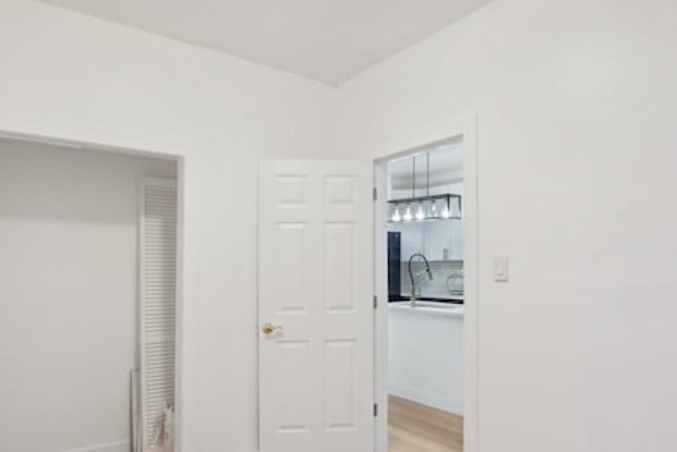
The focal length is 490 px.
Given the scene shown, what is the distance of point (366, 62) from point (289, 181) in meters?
1.01

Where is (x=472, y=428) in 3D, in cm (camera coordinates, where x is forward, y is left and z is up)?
(271, -74, -113)

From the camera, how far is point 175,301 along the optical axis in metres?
3.34

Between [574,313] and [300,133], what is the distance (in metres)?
2.28

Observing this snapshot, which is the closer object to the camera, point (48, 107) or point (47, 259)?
point (48, 107)

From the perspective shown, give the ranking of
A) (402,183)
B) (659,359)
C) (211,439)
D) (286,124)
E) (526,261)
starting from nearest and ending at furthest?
(659,359) < (526,261) < (211,439) < (286,124) < (402,183)

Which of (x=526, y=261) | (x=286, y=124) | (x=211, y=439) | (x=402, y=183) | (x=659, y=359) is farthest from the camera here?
(x=402, y=183)

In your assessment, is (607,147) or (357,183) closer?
(607,147)

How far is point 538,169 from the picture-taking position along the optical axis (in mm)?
2509

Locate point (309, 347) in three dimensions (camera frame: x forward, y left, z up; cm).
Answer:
(337, 20, -85)

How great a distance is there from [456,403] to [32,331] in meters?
3.51

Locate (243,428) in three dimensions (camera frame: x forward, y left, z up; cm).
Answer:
(327, 65, -138)

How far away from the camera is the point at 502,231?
8.68 ft

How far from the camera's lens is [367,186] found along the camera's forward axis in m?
3.52

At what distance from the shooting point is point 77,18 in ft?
9.31

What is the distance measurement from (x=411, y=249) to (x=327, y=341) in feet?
12.8

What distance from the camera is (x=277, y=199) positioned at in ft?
11.2

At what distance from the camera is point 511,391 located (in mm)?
2542

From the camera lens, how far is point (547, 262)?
2436 mm

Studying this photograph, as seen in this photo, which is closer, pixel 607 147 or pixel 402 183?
pixel 607 147

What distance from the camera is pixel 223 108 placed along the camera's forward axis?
337cm

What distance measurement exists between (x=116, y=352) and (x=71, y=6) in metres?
2.27

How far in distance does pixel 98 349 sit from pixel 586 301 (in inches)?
123
